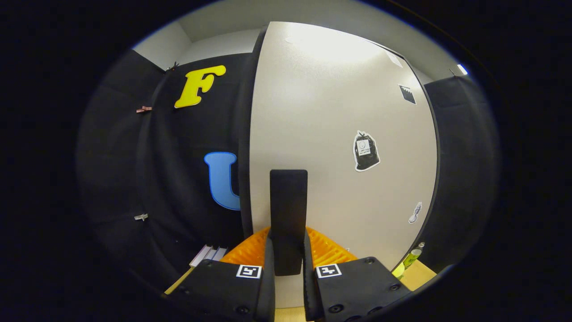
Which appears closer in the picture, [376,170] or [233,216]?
[376,170]

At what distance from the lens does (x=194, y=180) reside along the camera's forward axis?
23.07 inches

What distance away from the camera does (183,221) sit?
0.57 meters

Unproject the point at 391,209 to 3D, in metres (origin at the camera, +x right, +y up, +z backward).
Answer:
(0.166, -0.079, -0.189)

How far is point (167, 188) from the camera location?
55.4 centimetres

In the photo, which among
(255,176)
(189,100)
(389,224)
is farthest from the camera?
(189,100)

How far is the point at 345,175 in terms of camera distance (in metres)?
0.17

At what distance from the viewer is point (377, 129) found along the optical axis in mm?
178

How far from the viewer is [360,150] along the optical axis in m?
0.18

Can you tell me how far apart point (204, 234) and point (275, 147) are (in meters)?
0.75

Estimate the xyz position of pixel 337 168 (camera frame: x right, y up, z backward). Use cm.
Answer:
(5.8, -0.3, -17.3)

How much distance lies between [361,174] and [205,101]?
740mm

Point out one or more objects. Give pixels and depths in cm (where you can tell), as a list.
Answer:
- pale shoe cabinet door (330, 133): 17.1 cm
- dark upright handle (288, 215): 12.1 cm
- wooden floor (419, 272)
- black bag-shaped sticker (366, 150): 17.7 cm
- green bottle (412, 256)
- smaller pale sticker (415, 212)

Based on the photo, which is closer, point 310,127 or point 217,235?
point 310,127

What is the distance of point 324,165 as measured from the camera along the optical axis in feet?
0.56

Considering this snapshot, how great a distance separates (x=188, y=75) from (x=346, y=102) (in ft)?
2.98

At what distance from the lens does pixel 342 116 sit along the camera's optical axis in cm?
17.2

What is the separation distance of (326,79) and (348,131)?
9.3 cm
